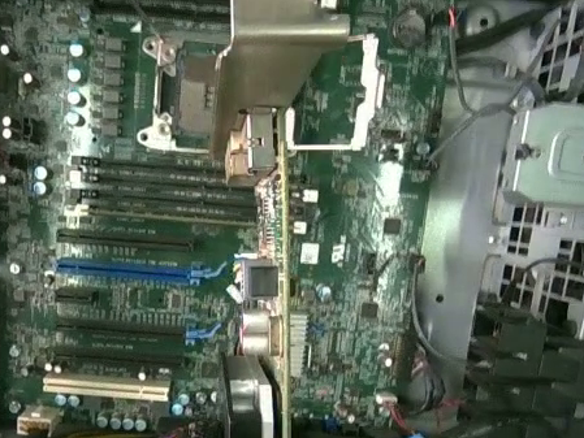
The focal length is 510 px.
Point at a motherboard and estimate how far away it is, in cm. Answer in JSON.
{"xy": [146, 268], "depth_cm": 34.2}
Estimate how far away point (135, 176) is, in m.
0.335
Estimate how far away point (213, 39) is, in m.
0.321
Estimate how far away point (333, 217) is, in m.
0.341
